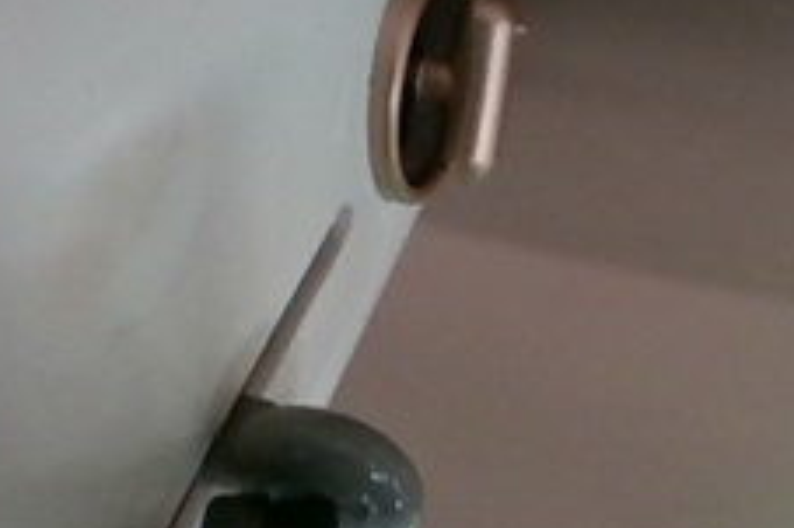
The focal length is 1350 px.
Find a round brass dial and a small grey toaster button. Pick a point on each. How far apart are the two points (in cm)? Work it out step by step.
Round brass dial: pixel (445, 78), depth ≈ 20.3 cm
Small grey toaster button: pixel (323, 470), depth ≈ 15.8 cm
Gap in the image plane ≈ 4.9 cm
Depth gap = 20.3 − 15.8 = 4.5 cm
Distance = √(gap in the image plane² + depth gap²) = √(4.9² + 4.5²) = 6.7 cm
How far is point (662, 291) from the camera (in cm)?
29.3
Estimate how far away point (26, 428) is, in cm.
13.4
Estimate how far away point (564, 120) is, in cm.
26.6
